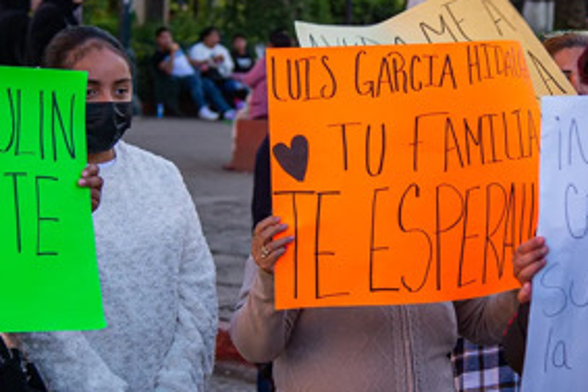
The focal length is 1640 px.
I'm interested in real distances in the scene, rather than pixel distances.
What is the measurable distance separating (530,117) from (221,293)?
6973 mm

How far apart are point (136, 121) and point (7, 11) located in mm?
14947

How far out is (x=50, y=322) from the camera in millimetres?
3629

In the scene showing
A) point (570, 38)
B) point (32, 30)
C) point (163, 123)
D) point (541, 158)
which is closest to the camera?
point (541, 158)

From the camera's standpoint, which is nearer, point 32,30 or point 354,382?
point 354,382

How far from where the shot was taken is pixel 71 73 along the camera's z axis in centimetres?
371

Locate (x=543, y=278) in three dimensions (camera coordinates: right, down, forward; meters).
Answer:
(0.52, 0.17, 3.38)

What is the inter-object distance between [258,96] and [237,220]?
3.25 meters

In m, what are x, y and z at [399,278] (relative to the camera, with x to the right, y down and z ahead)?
(0.23, 0.18, 3.54)

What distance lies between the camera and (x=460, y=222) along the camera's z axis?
3601 millimetres

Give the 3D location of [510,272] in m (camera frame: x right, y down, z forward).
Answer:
(0.48, 0.17, 3.63)

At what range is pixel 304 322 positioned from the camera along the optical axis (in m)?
3.78

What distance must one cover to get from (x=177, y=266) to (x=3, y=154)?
634 mm

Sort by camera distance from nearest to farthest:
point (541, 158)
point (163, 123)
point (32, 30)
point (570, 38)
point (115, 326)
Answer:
point (541, 158) → point (115, 326) → point (570, 38) → point (32, 30) → point (163, 123)

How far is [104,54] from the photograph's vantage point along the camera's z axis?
13.0 feet

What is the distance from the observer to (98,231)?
3.96 m

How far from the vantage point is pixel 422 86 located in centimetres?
358

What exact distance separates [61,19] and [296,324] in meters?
5.01

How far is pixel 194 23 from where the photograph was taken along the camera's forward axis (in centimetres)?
2873

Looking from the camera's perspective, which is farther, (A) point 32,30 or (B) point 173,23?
(B) point 173,23

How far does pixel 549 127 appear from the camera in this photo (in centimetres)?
334

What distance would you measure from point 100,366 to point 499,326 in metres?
0.94

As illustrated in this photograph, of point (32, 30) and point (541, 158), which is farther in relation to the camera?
point (32, 30)
